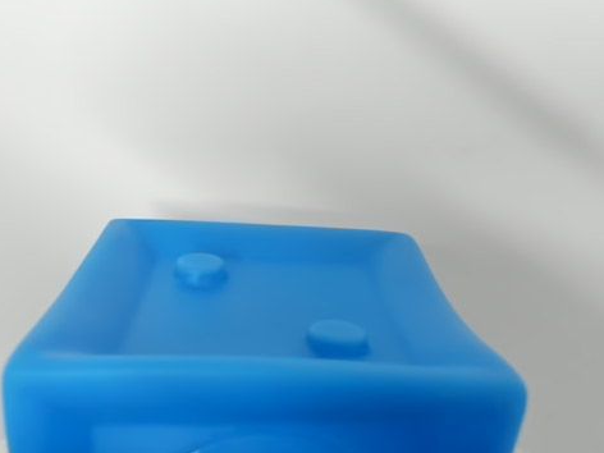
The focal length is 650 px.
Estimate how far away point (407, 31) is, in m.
0.126
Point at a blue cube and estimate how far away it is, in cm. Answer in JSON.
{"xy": [225, 380], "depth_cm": 6.9}
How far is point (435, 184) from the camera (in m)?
0.135
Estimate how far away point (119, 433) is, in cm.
7.1
